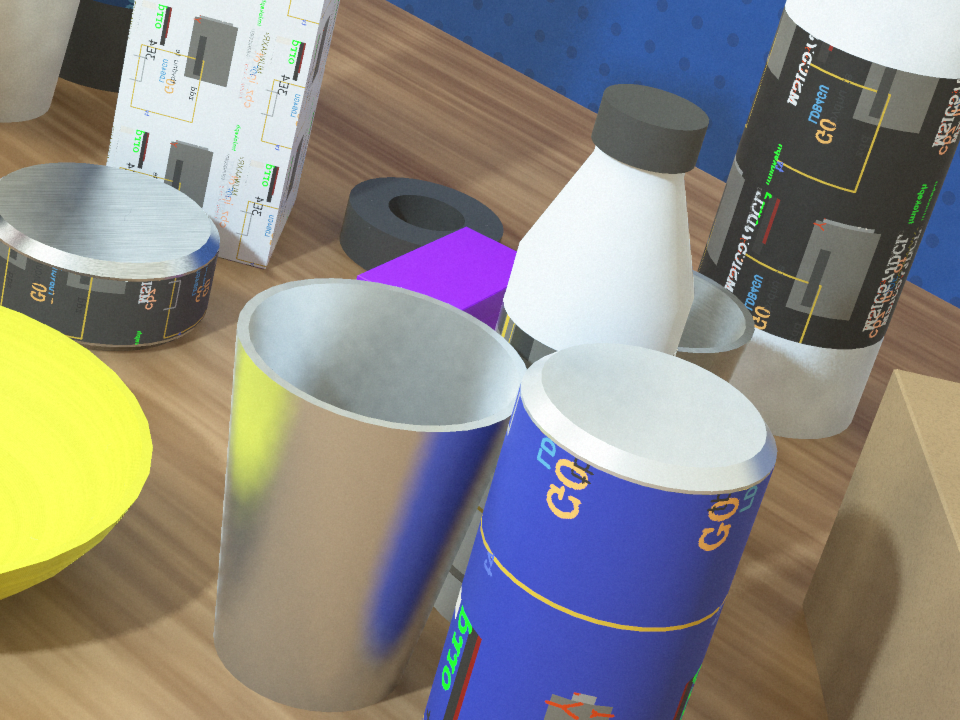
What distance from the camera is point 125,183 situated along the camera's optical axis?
0.744 meters

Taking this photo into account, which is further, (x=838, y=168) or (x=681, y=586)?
(x=838, y=168)

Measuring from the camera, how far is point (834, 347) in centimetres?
75.6

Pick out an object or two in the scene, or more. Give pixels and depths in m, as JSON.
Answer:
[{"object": "cup", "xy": [350, 485], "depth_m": 0.516}]

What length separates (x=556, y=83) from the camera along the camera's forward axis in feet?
4.541

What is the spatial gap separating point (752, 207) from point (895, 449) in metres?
0.161

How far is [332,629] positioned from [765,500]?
0.762 feet

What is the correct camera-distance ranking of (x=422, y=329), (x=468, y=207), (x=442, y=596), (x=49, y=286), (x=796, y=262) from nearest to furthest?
(x=422, y=329) → (x=442, y=596) → (x=49, y=286) → (x=796, y=262) → (x=468, y=207)

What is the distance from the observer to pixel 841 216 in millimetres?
730

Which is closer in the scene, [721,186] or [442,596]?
[442,596]

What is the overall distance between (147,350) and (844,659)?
0.867 ft

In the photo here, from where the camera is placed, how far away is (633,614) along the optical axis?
1.621 ft

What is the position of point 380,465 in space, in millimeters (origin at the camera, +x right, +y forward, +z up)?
(-25, 512, -27)

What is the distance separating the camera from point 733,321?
0.663 m

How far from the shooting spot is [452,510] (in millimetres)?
533

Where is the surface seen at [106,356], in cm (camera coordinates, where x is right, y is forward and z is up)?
(-12.9, 70.2, 0.1)

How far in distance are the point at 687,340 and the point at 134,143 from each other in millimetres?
232

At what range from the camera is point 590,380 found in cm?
50.6
